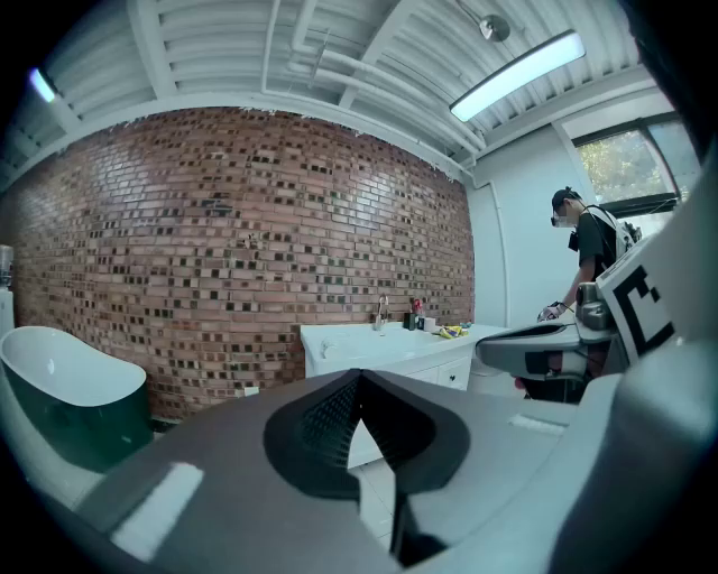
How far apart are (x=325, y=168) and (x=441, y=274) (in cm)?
134.4

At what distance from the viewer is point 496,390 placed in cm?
98.1

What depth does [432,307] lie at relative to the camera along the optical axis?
1446mm

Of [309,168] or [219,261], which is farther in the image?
[309,168]

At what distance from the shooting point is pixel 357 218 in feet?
3.86

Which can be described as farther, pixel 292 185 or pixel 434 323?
pixel 434 323

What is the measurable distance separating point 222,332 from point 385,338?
97.4 centimetres

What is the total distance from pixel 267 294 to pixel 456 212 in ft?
6.67

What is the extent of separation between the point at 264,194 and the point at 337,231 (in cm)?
53.7

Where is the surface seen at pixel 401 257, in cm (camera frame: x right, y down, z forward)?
(33.9, -23.1, 131.8)

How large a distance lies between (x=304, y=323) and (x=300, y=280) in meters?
0.26

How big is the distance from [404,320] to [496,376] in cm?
88.5

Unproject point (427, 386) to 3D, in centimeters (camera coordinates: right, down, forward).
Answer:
(3.8, 5.5, 8.1)

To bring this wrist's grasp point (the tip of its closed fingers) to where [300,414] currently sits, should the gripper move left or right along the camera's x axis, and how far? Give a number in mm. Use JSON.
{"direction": "left", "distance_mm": 31}

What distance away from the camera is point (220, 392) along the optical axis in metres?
0.75

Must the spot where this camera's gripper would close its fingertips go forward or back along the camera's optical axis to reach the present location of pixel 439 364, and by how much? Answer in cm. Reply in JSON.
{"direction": "forward", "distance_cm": 70.1}

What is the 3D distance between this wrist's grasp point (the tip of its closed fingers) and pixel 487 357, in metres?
0.12

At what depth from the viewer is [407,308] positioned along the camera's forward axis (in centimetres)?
132.6

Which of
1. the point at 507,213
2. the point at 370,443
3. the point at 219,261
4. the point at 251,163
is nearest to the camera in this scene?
the point at 370,443

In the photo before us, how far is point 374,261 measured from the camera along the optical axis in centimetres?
121.4

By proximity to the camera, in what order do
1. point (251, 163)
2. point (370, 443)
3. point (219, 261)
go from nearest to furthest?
point (370, 443)
point (219, 261)
point (251, 163)

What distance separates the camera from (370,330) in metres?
1.13

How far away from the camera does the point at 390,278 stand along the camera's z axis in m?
1.27

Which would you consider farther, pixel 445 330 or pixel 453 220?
pixel 453 220

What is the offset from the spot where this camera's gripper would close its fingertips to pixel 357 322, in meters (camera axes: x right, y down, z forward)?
(-0.017, 0.196, 1.033)

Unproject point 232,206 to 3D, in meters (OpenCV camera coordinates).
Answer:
(-0.768, -0.485, 0.837)

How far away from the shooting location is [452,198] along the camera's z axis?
1.70 metres
